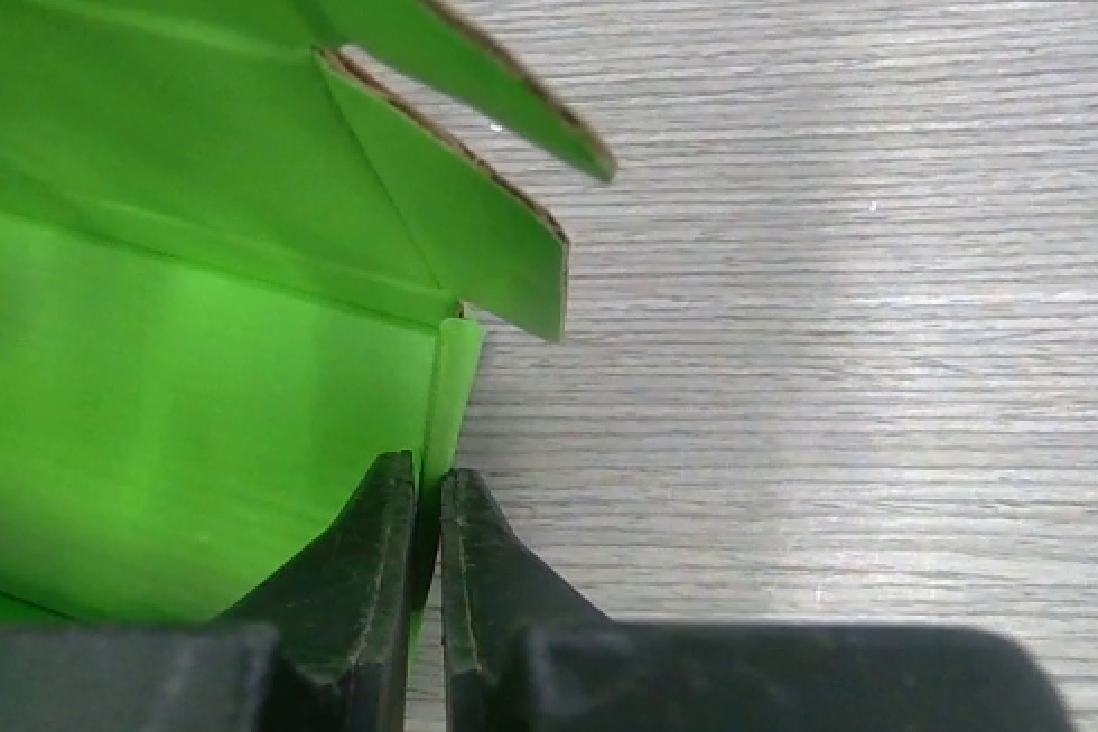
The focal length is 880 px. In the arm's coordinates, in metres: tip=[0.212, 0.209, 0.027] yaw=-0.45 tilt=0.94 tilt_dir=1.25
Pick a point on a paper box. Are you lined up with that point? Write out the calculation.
Paper box: pixel (142, 269)
Spot straight below the gripper: (426, 487)
Error right in the image ~ -0.058 m
Error up in the image ~ 0.041 m
Image right, in the arm's axes = (cos(yaw), sin(yaw)) = (cos(-0.45), sin(-0.45)) = (0.900, -0.435)
Image up, in the arm's axes = (-sin(yaw), cos(yaw)) = (0.435, 0.900)
Move = error right * image right + error up * image up = -0.058 * (0.900, -0.435) + 0.041 * (0.435, 0.900) = (-0.034, 0.062) m
Goal = tip + move = (0.212, 0.209) + (-0.034, 0.062) = (0.178, 0.271) m
Distance to move = sqrt((-0.034)**2 + 0.062**2) = 0.071 m
Lined up (within 0.02 m)? 0.071 >= 0.02, so no
